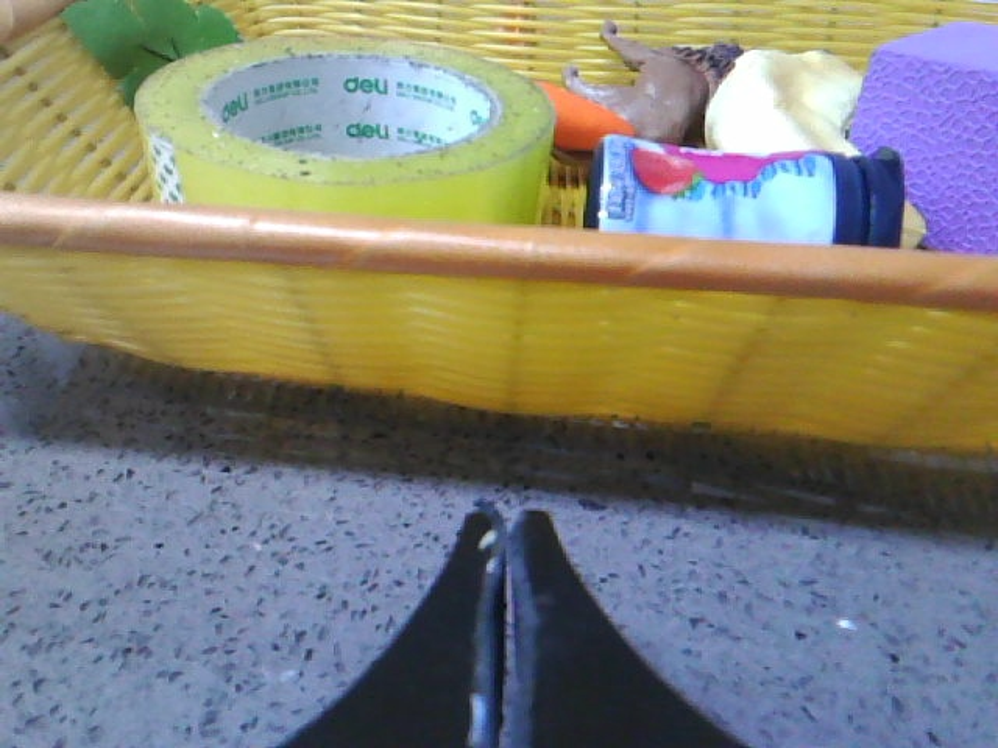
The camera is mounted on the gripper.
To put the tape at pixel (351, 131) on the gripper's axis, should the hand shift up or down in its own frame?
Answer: In the end effector's frame, pointing straight at the tape at pixel (351, 131) requires the gripper to move up.
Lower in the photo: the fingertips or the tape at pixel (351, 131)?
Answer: In the photo, the fingertips appear lower than the tape at pixel (351, 131).
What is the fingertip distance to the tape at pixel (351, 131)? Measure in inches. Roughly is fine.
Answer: Distance from the fingertips to the tape at pixel (351, 131): 7 inches.
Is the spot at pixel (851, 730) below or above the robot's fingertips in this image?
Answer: The spot at pixel (851, 730) appears below the robot's fingertips in the image.
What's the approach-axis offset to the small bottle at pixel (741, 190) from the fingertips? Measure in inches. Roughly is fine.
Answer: Along the gripper's pointing direction, the small bottle at pixel (741, 190) lies ahead of the fingertips by 4 inches.
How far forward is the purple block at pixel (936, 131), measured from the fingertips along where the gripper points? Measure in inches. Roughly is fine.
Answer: Along the tool axis, the purple block at pixel (936, 131) sits beyond the tool tip by 6 inches.
